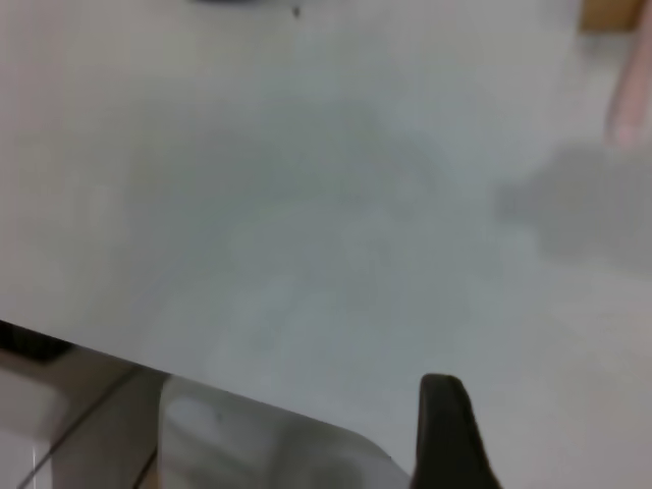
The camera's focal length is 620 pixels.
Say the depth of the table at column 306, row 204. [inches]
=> Somewhere near 13.7 in.
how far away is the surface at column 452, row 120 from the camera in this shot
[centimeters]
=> Somewhere near 31.0 cm.
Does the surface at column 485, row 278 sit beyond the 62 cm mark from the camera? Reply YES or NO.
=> NO.
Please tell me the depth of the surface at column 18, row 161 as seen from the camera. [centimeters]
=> The camera is 41.5 cm from the surface at column 18, row 161.
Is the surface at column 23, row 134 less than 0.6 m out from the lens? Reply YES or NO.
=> YES.
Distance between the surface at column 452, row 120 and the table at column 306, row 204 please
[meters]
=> Roughly 0.092 m in a straight line.
